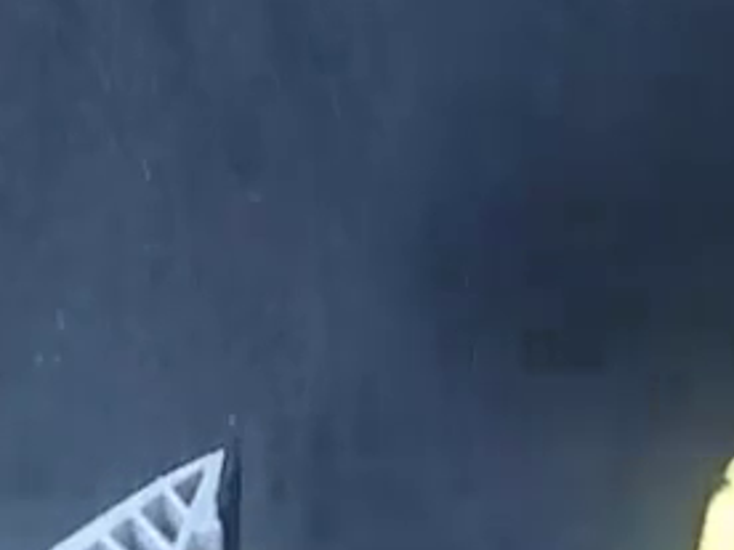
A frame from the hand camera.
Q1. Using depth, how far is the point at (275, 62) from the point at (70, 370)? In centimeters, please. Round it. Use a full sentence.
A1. The point at (275, 62) and the point at (70, 370) sit about 5 cm from each other.

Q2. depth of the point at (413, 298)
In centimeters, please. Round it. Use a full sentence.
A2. Looking through the camera, the point at (413, 298) is about 18 cm away.

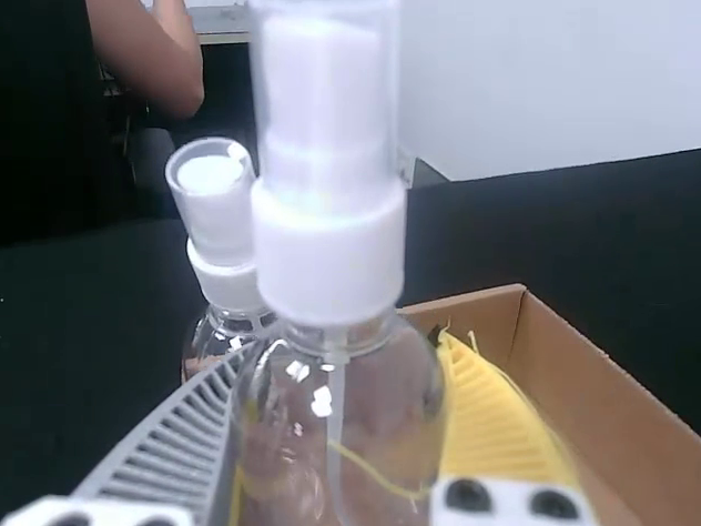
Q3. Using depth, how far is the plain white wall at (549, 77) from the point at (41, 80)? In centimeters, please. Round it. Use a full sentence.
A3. The plain white wall at (549, 77) and the point at (41, 80) sit about 75 cm from each other.

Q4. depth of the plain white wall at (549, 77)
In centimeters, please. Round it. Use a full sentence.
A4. Looking through the camera, the plain white wall at (549, 77) is about 86 cm away.

